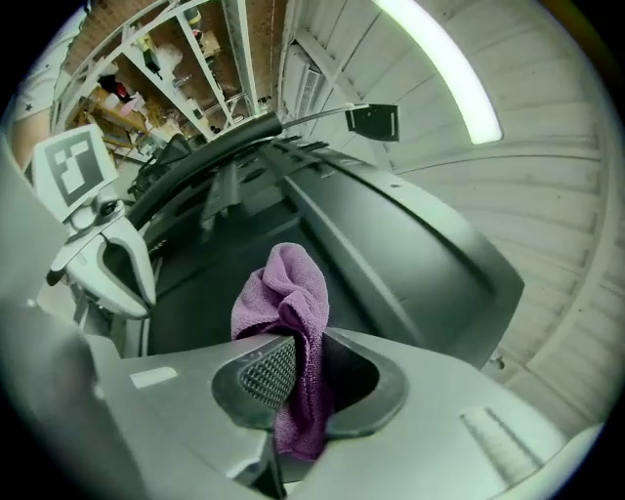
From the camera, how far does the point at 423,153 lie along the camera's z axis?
3.559ft

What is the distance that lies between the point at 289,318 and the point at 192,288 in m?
0.175

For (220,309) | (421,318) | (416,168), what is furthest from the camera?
(416,168)

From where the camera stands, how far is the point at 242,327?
0.329 ft

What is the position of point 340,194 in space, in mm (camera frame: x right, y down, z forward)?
(46, -95, 233)

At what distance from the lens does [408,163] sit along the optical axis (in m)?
1.315

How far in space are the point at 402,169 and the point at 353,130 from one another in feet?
4.561

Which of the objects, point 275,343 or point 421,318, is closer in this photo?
point 275,343

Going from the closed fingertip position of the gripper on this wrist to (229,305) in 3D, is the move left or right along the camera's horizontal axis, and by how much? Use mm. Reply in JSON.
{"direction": "left", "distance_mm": 89}

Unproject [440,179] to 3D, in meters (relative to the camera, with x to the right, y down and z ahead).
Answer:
(1.228, -0.699, 1.065)

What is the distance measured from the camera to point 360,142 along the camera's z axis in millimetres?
1760

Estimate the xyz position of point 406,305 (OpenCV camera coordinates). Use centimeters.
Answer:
(8.7, 4.9, 11.8)

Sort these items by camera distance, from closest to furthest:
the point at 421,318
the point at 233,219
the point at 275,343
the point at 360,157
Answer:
the point at 275,343 → the point at 421,318 → the point at 233,219 → the point at 360,157

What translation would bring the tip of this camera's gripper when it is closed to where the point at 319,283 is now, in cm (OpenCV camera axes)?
(1.3, -2.7, 1.3)

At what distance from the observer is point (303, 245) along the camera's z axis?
0.596ft

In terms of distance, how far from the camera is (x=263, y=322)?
0.101 meters

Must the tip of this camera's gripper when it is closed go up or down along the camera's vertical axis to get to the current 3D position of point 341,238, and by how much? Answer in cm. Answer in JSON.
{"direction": "up", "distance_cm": 6.9}

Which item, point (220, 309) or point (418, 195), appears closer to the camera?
point (220, 309)

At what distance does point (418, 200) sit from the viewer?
201mm

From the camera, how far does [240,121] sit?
176.7cm

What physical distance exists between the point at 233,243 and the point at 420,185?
1.870 metres

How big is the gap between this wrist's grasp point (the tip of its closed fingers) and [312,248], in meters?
0.090

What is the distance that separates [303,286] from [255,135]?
282mm

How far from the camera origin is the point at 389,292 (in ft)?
0.422

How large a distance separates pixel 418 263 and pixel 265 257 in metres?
0.180

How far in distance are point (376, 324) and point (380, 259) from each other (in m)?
0.069
